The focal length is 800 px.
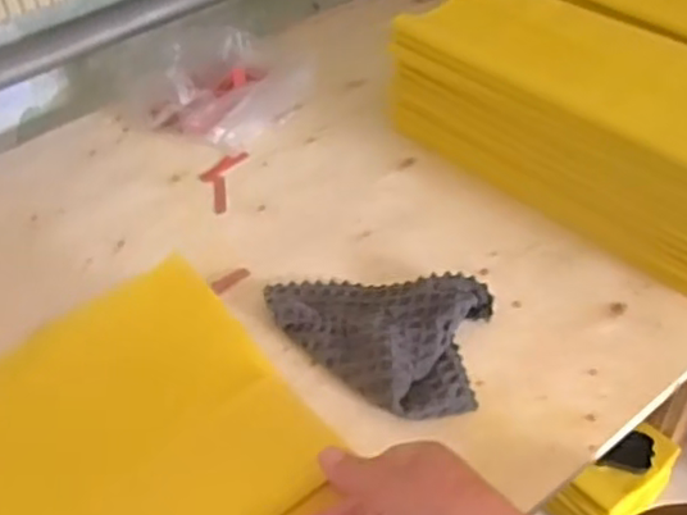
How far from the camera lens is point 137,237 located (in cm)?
73.3

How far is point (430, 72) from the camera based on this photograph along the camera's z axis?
0.717 m

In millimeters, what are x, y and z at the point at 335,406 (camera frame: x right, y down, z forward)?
(-6, 108, 573)

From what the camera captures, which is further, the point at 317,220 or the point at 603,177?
the point at 317,220

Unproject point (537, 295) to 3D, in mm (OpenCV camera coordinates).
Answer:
(157, 31, 638)

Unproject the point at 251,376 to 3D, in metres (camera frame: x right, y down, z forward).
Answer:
(-0.059, 0.077, 0.516)

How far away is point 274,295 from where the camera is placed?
633 millimetres

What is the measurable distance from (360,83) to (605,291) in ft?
1.296

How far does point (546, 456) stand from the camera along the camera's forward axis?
52.2 centimetres

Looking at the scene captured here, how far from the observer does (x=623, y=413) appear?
544mm

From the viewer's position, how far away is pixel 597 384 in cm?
56.4

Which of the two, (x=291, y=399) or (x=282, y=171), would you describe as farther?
(x=282, y=171)

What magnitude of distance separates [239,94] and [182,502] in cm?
47.0

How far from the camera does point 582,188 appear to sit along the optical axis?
0.644 m

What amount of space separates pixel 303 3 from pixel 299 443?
2.542 ft

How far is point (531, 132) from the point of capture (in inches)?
26.03

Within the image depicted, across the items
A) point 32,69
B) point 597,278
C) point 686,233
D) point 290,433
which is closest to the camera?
point 290,433

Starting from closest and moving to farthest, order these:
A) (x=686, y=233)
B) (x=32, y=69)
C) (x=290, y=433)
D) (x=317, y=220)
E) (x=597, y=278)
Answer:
(x=290, y=433)
(x=686, y=233)
(x=597, y=278)
(x=317, y=220)
(x=32, y=69)

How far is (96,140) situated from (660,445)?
72.0cm

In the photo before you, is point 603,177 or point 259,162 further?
point 259,162

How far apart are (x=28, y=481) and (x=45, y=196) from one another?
397 mm

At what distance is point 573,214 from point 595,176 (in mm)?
50

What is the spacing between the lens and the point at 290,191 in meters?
0.763
